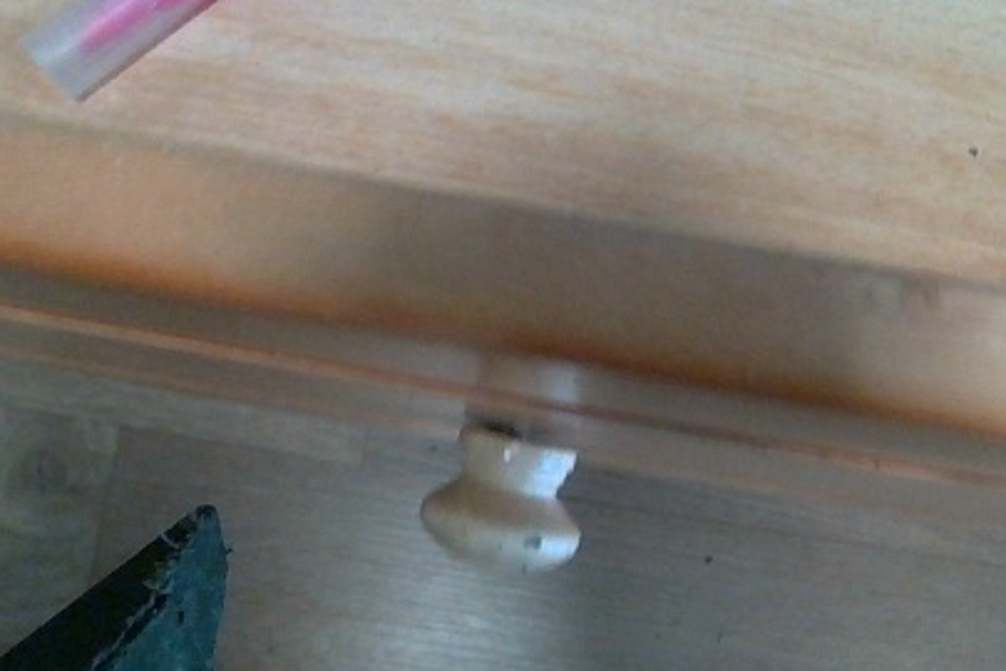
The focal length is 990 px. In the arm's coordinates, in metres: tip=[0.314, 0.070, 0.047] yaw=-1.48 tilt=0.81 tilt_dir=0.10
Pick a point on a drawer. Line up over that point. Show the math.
Drawer: at (734, 314)
Going straight down, the gripper lands at: (589, 557)
Offset right in the image ~ 0.010 m
Offset up in the image ~ 0.018 m
Image right, in the arm's axes = (cos(yaw), sin(yaw)) = (cos(-1.48), sin(-1.48)) = (0.091, -0.996)
Image up, in the arm's axes = (-sin(yaw), cos(yaw)) = (0.996, 0.091)
Move = offset right * image right + offset up * image up = 0.010 * (0.091, -0.996) + 0.018 * (0.996, 0.091) = (0.019, -0.008) m
Target = tip + move = (0.314, 0.070) + (0.019, -0.008) = (0.333, 0.062) m
Distance to move = sqrt(0.019**2 + (-0.008)**2) = 0.021 m
Lined up before the move (within 0.02 m)? 0.021 >= 0.02, so no
